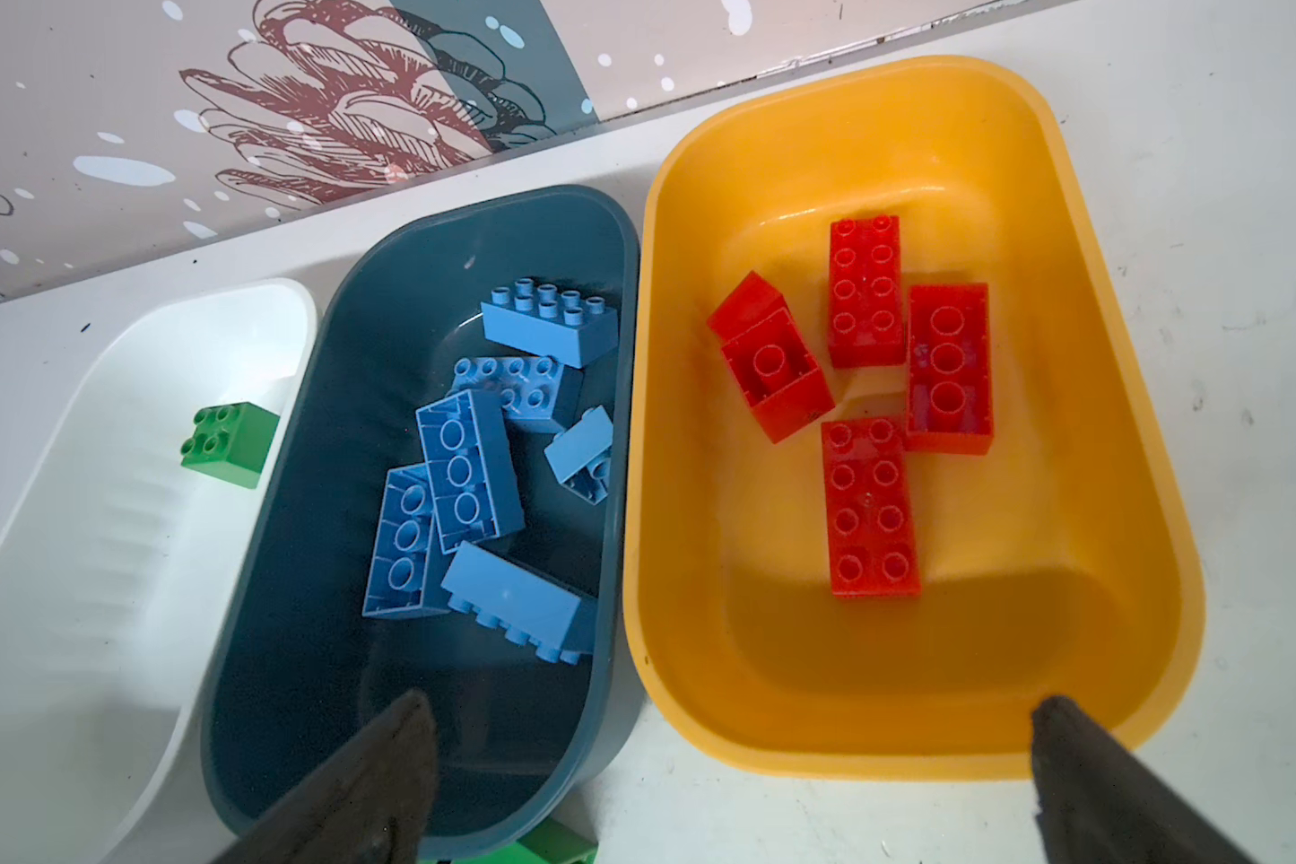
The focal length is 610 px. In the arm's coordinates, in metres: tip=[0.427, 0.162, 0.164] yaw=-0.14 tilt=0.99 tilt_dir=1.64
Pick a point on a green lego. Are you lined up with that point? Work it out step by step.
Green lego: pixel (230, 440)
Where the gripper would land if lowered vertically: (831, 726)
Offset right in the image ~ -0.300 m
Offset up in the image ~ 0.125 m
Image right, in the arm's axes = (cos(yaw), sin(yaw)) = (cos(-0.14), sin(-0.14)) = (0.990, -0.140)
Image up, in the arm's axes = (-sin(yaw), cos(yaw)) = (0.140, 0.990)
Move = offset right * image right + offset up * image up = -0.300 * (0.990, -0.140) + 0.125 * (0.140, 0.990) = (-0.279, 0.166) m
Target = tip + move = (0.427, 0.162) + (-0.279, 0.166) = (0.148, 0.328) m
Length of the move = sqrt((-0.279)**2 + 0.166**2) = 0.325 m
Lined up (within 0.02 m)? 0.325 >= 0.02, so no
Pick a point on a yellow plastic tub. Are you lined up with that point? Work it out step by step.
Yellow plastic tub: pixel (798, 679)
Where the gripper would land if lowered vertically: (831, 726)
Offset right in the image ~ -0.017 m
Offset up in the image ~ 0.015 m
Image right, in the arm's axes = (cos(yaw), sin(yaw)) = (cos(-0.14), sin(-0.14)) = (0.990, -0.140)
Image up, in the arm's axes = (-sin(yaw), cos(yaw)) = (0.140, 0.990)
Move = offset right * image right + offset up * image up = -0.017 * (0.990, -0.140) + 0.015 * (0.140, 0.990) = (-0.015, 0.017) m
Target = tip + move = (0.427, 0.162) + (-0.015, 0.017) = (0.412, 0.179) m
Length of the move = sqrt((-0.015)**2 + 0.017**2) = 0.023 m
Lined up (within 0.02 m)? 0.023 >= 0.02, so no
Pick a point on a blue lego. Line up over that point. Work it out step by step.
Blue lego: pixel (547, 320)
Where the gripper would land if lowered vertically: (831, 726)
Offset right in the image ~ -0.124 m
Offset up in the image ~ 0.164 m
Image right, in the arm's axes = (cos(yaw), sin(yaw)) = (cos(-0.14), sin(-0.14)) = (0.990, -0.140)
Image up, in the arm's axes = (-sin(yaw), cos(yaw)) = (0.140, 0.990)
Move = offset right * image right + offset up * image up = -0.124 * (0.990, -0.140) + 0.164 * (0.140, 0.990) = (-0.100, 0.180) m
Target = tip + move = (0.427, 0.162) + (-0.100, 0.180) = (0.327, 0.342) m
Length of the move = sqrt((-0.100)**2 + 0.180**2) = 0.206 m
Lined up before the move (within 0.02 m)? 0.206 >= 0.02, so no
